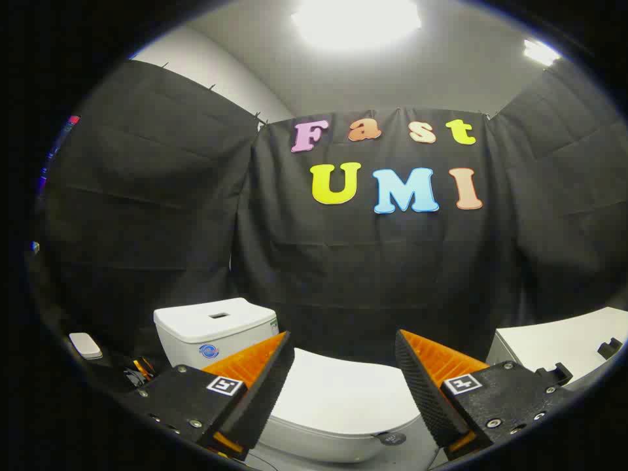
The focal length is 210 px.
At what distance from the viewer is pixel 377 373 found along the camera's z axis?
18.58 inches

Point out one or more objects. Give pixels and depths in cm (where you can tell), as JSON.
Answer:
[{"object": "white cistern", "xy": [213, 330], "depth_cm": 42.5}, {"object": "white table", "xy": [568, 343]}]

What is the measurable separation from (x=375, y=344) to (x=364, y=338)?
0.255 ft

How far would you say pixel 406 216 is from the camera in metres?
1.090

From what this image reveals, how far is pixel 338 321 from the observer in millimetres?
1117

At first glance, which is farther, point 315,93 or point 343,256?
point 315,93

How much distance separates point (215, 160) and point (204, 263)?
0.747 m

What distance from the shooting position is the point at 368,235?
1141 mm

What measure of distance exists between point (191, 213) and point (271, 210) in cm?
50.7

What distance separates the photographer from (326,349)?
111.6 cm

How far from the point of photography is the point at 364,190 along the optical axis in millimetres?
1196

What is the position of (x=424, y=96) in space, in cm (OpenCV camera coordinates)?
(110.3, -180.3, 164.9)

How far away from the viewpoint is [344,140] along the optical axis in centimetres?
130.3

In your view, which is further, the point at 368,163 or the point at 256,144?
the point at 256,144

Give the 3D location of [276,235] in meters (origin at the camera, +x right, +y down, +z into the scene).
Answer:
(-0.232, 0.001, 1.304)

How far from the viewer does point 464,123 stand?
1044 millimetres

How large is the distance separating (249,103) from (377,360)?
2775 mm

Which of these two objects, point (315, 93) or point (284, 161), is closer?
point (284, 161)
